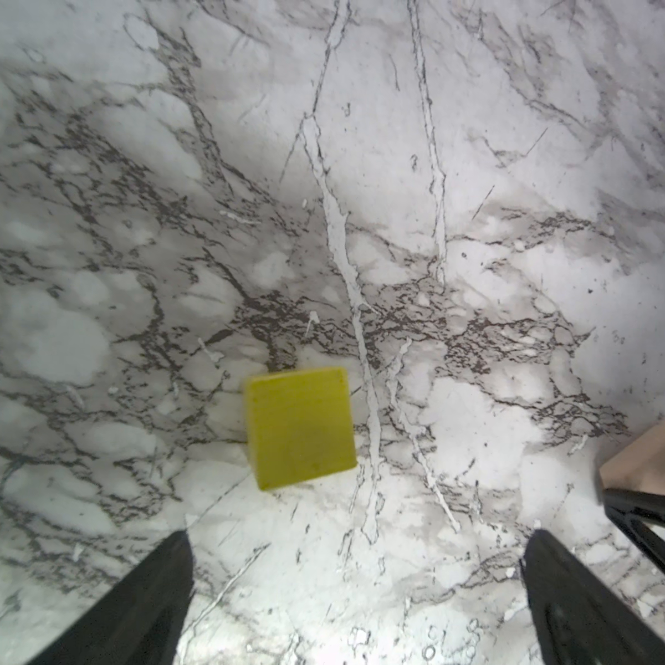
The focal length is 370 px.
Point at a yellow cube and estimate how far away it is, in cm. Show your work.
Pixel: (297, 405)
Edge pixels: (248, 434), (352, 422)
Size in pixels = √((352 − 248)² + (434 − 422)²) = 105 px
Real size ≈ 3.1 cm
Depth = focal length × real size / size in pixels = 370 × 3.1 / 105 = 10.9 cm
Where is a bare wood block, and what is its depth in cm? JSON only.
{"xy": [663, 465], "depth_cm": 18.1}
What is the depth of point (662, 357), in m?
0.212
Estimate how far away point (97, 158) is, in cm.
12.0
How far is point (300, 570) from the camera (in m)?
0.136
